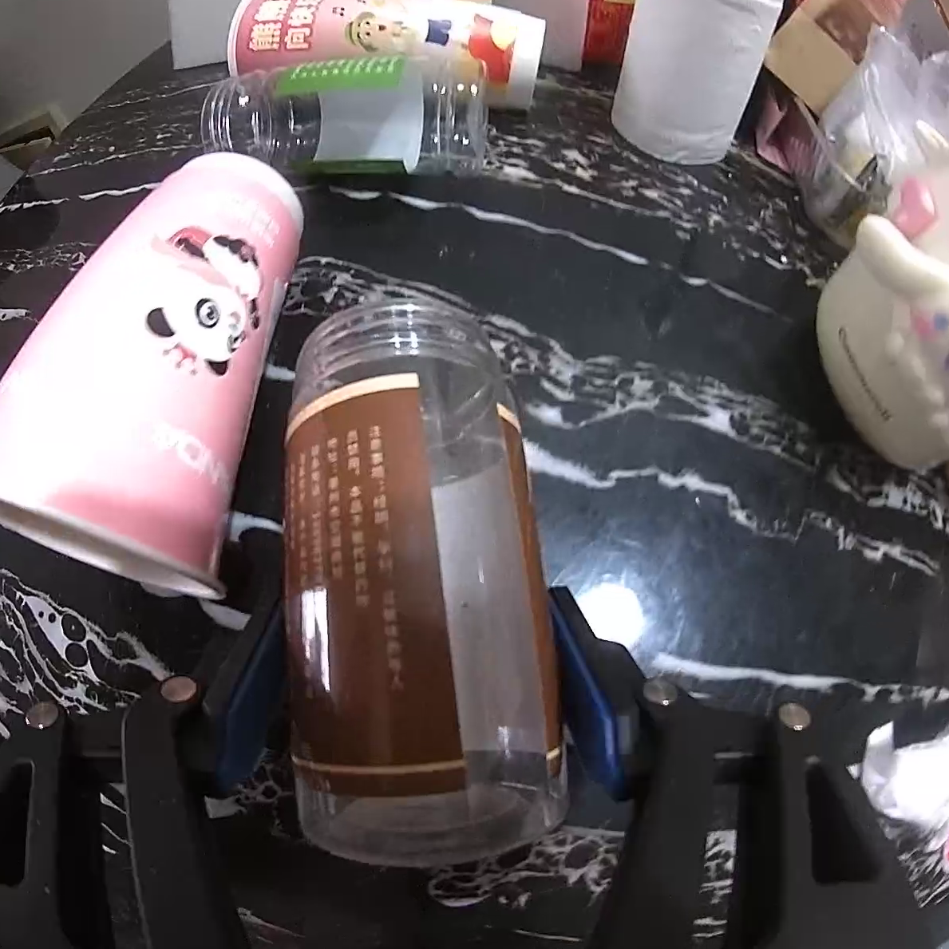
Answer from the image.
Check whether the brown-labelled jar measures more than 23 mm from side to side. Yes
What's the z-distance of the brown-labelled jar from the camera? 85 mm
